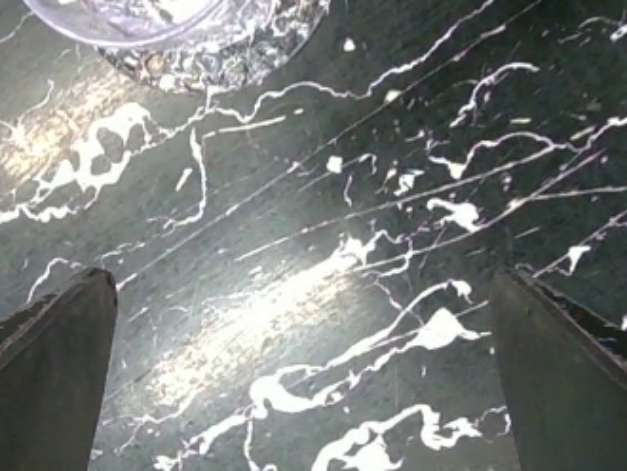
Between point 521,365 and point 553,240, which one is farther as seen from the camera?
point 553,240

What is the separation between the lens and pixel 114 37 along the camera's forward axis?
22.4 centimetres

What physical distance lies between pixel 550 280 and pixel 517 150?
53mm

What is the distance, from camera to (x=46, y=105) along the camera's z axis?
322mm

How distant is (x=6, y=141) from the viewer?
327mm

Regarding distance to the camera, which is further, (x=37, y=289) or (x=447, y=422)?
(x=37, y=289)

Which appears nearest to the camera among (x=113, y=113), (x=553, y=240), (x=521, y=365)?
(x=521, y=365)

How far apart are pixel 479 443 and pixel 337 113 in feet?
0.486

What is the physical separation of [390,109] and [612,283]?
11.2 centimetres

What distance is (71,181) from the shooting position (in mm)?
324

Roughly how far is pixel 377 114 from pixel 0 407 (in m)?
0.228

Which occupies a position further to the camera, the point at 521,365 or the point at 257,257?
the point at 257,257

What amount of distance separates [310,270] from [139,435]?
10.8 cm

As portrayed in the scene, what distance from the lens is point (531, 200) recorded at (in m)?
0.297

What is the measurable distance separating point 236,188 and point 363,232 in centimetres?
5.7

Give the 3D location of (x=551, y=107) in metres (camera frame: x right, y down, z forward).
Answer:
(0.094, -0.051, 0.291)

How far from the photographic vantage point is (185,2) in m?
0.297

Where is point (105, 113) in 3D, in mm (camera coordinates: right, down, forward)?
(-90, -53, 318)

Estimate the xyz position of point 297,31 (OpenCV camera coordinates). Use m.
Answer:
(-0.007, -0.084, 0.301)

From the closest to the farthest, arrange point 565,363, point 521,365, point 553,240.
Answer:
point 565,363, point 521,365, point 553,240

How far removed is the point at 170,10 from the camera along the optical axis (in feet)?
0.980

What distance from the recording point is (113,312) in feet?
0.491

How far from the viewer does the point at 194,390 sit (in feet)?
1.073
